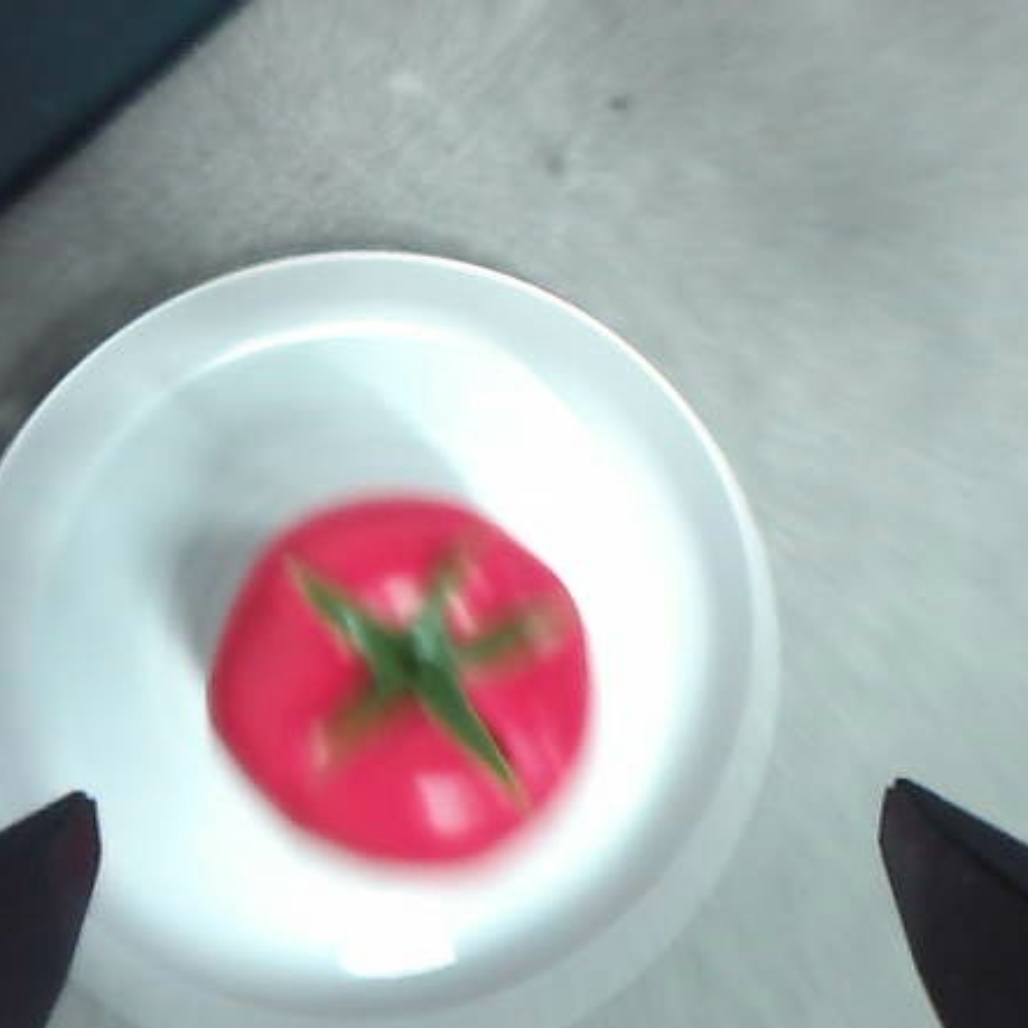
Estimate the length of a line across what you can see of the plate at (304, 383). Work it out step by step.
Real size ≈ 19.8 cm
Edge pixels: (126, 326), (599, 1000)
Apparent size = √((599 - 126)² + (1000 - 326)²) = 823 px
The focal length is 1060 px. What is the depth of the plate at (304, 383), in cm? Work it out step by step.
Distance = focal length × real size / apparent size = 1060 × 19.8 / 823 = 25.5 cm
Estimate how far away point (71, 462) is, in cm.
23.5
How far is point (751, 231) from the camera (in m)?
0.278
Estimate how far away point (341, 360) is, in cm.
25.1
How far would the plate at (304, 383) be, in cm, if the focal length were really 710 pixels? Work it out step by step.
Distance = focal length × real size / apparent size = 710 × 19.8 / 823 = 17.1 cm
